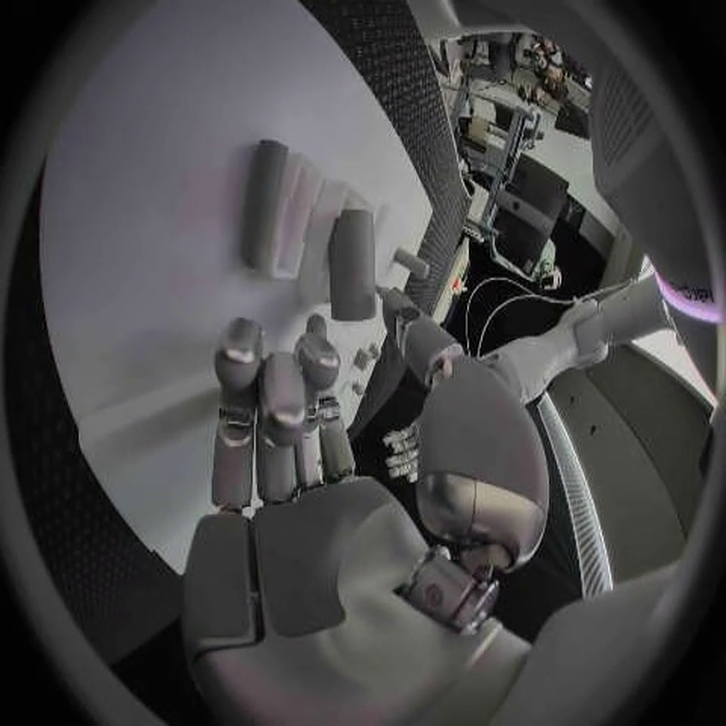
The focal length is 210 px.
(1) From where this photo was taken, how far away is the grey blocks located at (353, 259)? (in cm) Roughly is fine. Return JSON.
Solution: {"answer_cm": 12}
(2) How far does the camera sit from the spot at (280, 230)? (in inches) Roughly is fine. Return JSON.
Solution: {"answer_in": 4}
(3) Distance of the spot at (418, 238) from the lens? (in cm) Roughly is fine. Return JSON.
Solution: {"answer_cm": 28}
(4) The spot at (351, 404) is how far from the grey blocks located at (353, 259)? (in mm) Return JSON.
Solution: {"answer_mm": 275}
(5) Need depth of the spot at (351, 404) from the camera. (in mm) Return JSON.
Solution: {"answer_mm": 372}
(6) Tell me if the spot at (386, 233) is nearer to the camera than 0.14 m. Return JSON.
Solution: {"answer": false}
